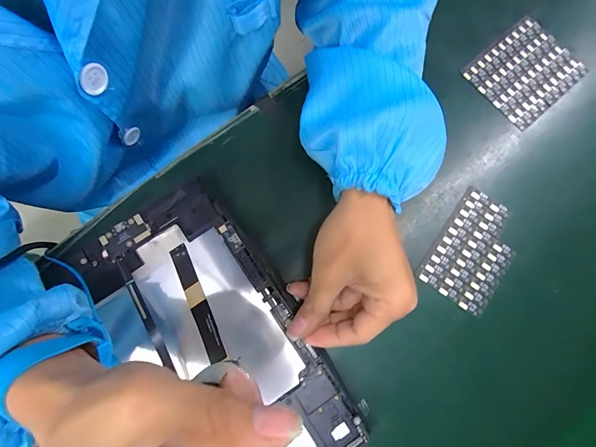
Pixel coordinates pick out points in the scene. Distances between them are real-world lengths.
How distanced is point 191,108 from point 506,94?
0.305 m

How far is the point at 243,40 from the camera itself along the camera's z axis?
10.29 inches

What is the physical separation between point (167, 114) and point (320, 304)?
23.3 centimetres

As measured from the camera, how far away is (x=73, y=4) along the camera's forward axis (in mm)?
172

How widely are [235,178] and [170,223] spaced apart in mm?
73

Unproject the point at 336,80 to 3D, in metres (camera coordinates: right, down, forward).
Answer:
(0.028, -0.105, 0.247)

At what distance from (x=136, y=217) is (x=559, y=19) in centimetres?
44.8

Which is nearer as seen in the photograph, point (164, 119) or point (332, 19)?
point (332, 19)

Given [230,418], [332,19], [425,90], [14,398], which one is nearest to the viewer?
[230,418]

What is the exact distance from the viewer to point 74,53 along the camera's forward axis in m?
0.191

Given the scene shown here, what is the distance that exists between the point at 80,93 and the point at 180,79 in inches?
3.34

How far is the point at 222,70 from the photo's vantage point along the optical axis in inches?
11.08

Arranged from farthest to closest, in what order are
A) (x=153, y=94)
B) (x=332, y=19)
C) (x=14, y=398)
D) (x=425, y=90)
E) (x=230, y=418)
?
(x=153, y=94), (x=332, y=19), (x=425, y=90), (x=14, y=398), (x=230, y=418)

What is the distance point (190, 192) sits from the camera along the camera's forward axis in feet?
0.909

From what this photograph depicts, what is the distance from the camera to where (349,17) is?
0.256 meters

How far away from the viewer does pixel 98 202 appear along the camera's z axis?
0.393 m

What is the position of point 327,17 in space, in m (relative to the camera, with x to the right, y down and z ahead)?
(0.024, -0.165, 0.268)

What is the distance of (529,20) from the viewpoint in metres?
0.337

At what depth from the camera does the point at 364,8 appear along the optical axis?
25.1 centimetres

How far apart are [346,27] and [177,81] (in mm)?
146

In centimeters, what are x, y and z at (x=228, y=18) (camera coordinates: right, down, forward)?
(-5.0, -14.7, 24.1)

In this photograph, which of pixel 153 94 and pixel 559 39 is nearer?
pixel 153 94

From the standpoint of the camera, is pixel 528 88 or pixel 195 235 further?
pixel 528 88
